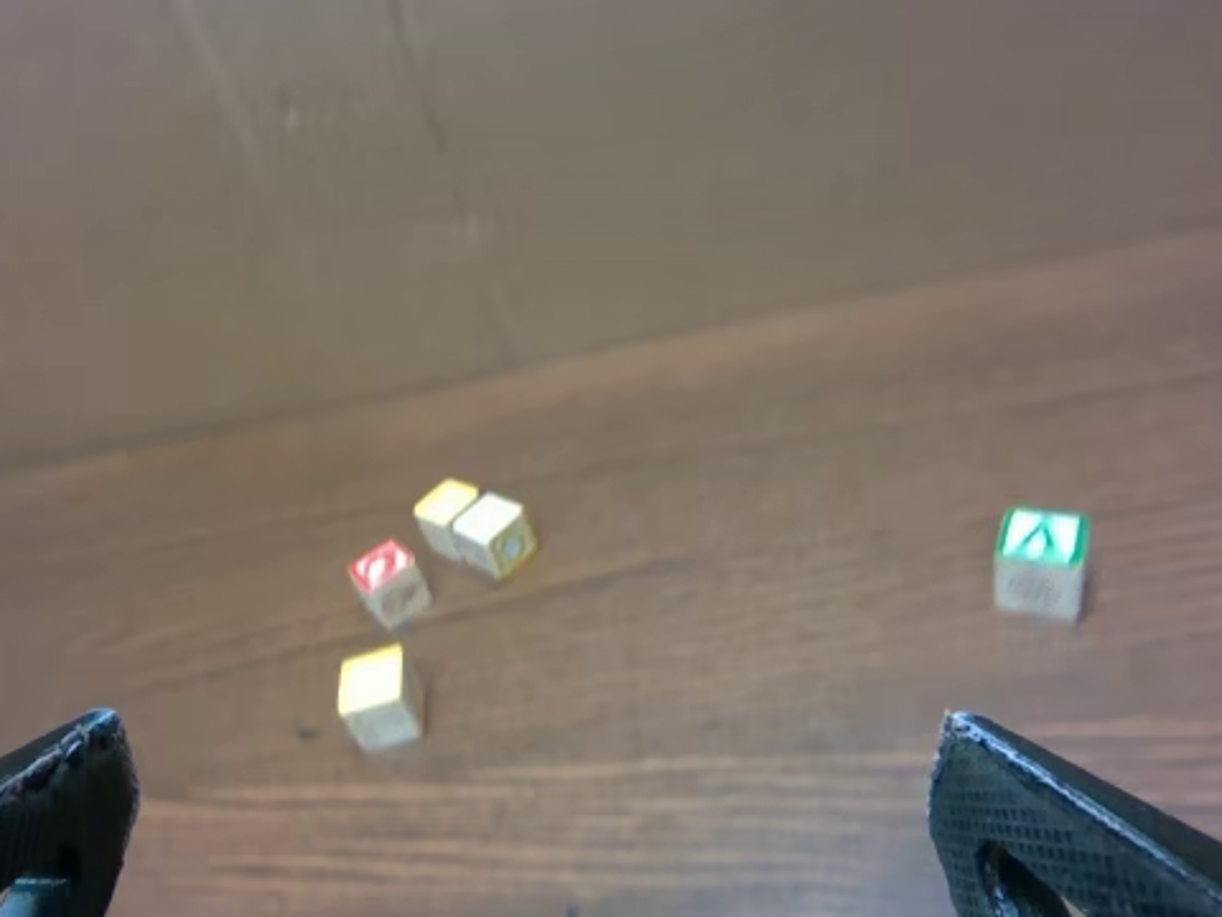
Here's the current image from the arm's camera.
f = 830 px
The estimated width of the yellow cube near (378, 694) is 3.4 centimetres.
